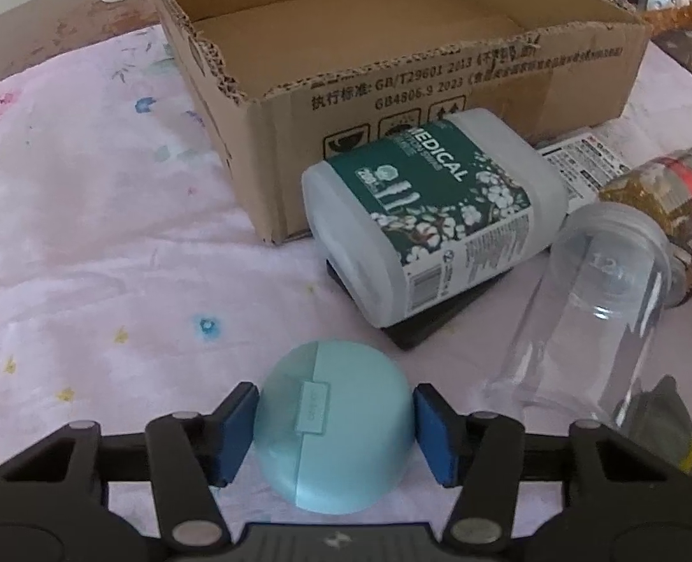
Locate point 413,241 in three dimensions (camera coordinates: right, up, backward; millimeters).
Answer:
(21, 12, -144)

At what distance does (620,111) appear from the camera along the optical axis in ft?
0.859

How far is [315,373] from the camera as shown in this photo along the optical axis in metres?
0.135

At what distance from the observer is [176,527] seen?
0.060m

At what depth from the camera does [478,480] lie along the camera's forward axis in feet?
0.243

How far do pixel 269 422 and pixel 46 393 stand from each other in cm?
10.2

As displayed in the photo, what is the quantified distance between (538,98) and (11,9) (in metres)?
0.664

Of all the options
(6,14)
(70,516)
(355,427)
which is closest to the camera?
(70,516)

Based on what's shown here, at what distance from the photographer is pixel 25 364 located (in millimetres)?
165

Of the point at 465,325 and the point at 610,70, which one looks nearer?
the point at 465,325

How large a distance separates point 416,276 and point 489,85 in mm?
102

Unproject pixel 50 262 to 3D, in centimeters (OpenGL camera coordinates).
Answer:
(-14.1, 0.9, -19.5)

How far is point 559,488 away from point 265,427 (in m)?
0.105

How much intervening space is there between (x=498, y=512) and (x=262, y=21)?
0.355m

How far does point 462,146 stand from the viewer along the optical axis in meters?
0.169

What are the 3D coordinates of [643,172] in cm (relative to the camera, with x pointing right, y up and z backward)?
(13.7, 5.0, -18.3)

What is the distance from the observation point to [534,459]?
91 millimetres

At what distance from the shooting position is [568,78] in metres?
0.208

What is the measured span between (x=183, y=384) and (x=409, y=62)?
146 mm

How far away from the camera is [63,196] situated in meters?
0.222

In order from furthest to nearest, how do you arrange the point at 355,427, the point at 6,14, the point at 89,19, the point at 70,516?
the point at 6,14 > the point at 89,19 > the point at 355,427 > the point at 70,516

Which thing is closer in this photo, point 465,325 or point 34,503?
point 34,503

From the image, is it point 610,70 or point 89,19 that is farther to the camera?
point 89,19
